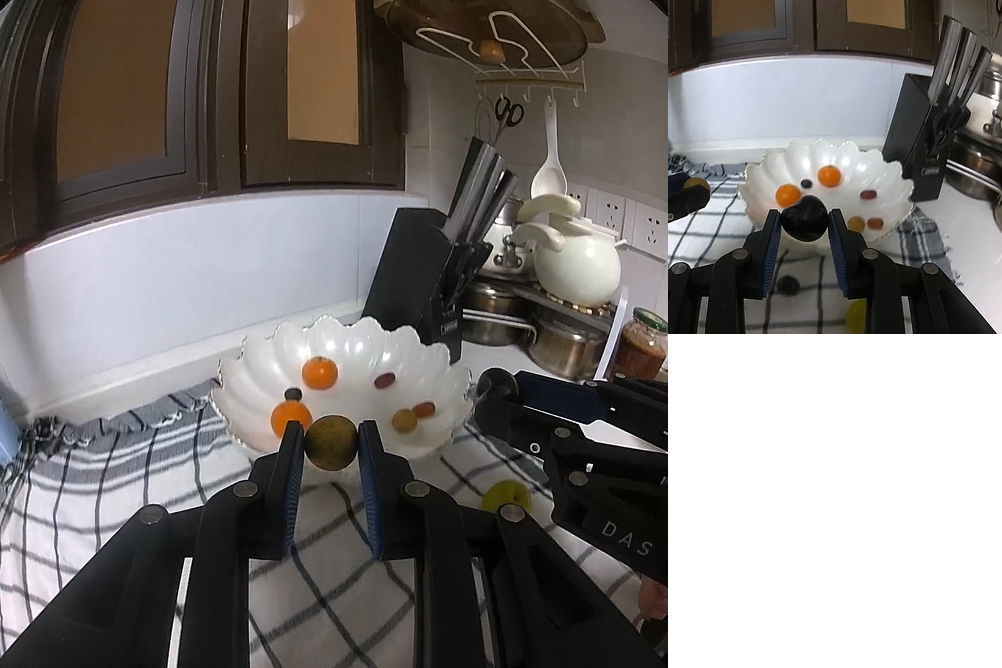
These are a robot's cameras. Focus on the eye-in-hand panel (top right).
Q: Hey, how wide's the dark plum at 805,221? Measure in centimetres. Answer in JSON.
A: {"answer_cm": 2.8}
